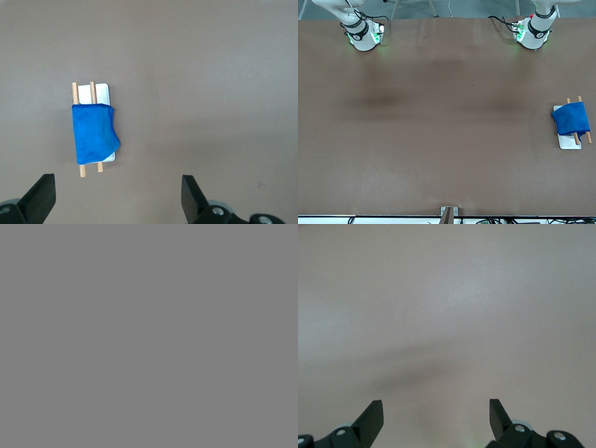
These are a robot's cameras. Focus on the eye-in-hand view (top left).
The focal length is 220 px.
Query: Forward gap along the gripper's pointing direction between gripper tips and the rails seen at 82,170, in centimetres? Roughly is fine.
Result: 38 cm.
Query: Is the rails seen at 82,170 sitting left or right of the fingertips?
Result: Left.
